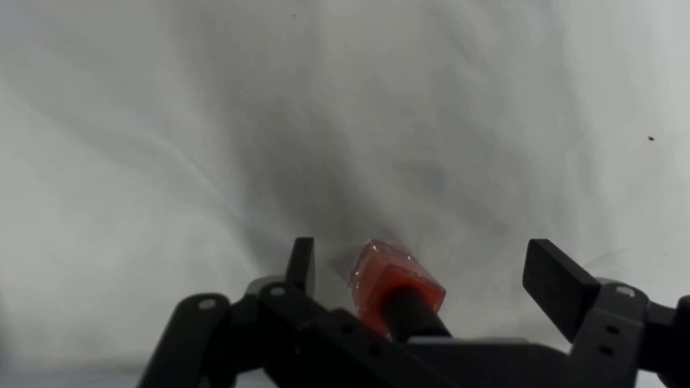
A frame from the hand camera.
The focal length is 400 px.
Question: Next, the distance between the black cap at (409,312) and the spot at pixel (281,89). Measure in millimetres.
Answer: approx. 112 mm

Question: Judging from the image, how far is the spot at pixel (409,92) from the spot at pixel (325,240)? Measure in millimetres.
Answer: approx. 80 mm

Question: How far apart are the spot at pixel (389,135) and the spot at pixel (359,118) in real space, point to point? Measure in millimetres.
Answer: approx. 16 mm

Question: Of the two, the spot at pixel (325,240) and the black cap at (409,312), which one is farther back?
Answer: the spot at pixel (325,240)

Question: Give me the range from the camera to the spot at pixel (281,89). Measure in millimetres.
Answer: approx. 180 mm

